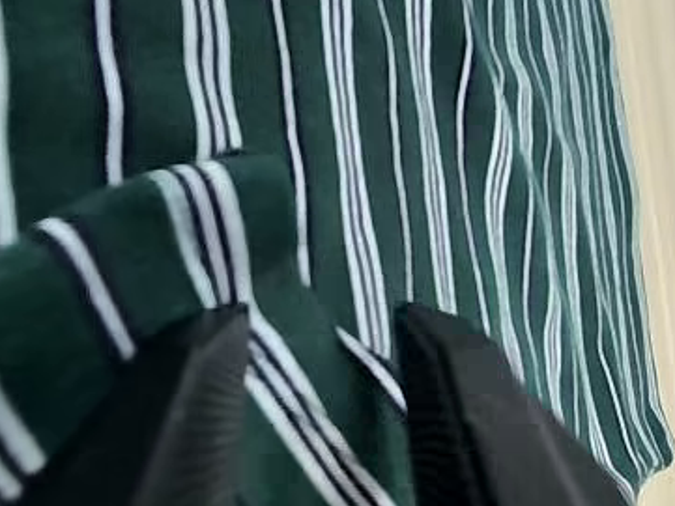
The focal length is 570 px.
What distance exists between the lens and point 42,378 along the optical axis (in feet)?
0.240

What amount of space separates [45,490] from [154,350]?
27 millimetres

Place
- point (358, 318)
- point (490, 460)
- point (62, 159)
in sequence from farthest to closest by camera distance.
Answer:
point (358, 318)
point (62, 159)
point (490, 460)

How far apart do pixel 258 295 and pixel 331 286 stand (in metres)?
0.029

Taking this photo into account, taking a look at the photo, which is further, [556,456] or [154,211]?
[154,211]

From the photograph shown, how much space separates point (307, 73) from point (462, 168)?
0.081 metres

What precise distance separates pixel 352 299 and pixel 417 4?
3.91 inches

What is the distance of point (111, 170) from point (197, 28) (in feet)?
0.120

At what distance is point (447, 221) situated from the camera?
18.5 cm

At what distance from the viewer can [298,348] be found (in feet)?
0.355

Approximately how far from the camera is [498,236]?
0.214 metres

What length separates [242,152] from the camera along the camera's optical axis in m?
0.118

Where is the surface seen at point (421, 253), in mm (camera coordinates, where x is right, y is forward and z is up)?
(24, 168, 0)

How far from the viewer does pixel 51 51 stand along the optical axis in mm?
91

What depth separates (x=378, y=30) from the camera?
0.528ft

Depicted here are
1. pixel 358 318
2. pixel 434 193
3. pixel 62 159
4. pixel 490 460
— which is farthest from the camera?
pixel 434 193

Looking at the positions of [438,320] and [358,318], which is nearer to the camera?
[438,320]

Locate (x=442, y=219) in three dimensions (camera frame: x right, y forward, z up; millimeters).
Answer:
(32, 182, 10)

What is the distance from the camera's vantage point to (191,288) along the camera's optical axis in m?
0.096

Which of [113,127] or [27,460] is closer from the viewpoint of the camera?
[27,460]

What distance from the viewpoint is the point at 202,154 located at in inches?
4.33

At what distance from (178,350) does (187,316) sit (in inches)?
0.46

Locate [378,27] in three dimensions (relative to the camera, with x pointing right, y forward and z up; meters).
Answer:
(0.011, 0.161, 0.062)
